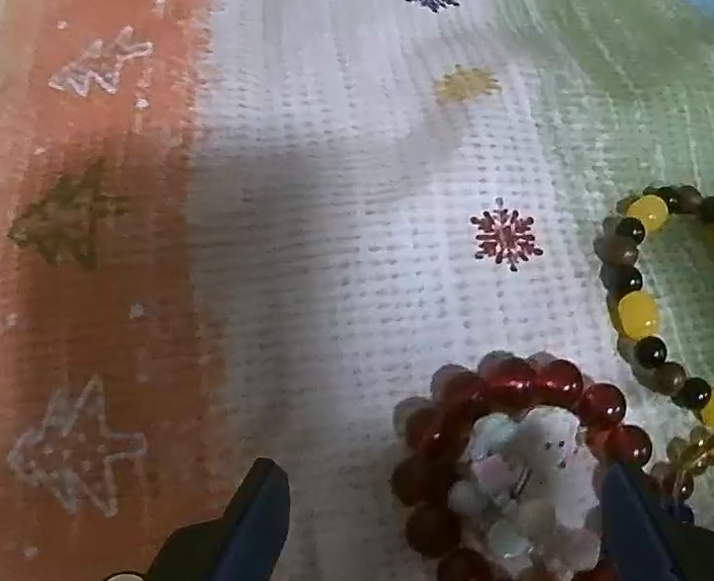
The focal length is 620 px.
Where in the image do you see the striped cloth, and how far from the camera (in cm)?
(332,76), 20.5 cm

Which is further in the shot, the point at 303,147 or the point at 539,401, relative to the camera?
the point at 303,147

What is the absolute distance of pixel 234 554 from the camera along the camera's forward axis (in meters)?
0.090

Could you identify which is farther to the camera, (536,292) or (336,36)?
(336,36)

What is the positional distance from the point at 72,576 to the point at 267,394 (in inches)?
2.83

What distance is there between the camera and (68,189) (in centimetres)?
18.3

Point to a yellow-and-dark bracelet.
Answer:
(702, 298)

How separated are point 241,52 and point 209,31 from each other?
0.060ft

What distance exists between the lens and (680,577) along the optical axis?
73mm

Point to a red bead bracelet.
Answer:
[434, 529]

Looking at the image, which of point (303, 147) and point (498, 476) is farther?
point (303, 147)

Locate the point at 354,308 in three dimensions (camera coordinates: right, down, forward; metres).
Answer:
(-0.001, 0.005, 0.169)

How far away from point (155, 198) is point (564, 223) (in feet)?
0.414

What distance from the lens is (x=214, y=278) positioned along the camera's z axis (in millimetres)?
171

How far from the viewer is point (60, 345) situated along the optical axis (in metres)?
0.162

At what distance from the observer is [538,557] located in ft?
0.463

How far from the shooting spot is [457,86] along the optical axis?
0.673ft

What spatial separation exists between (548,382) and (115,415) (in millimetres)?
116

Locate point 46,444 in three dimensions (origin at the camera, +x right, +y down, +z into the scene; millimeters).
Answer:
(-85, 40, 150)

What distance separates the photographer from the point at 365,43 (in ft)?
0.700
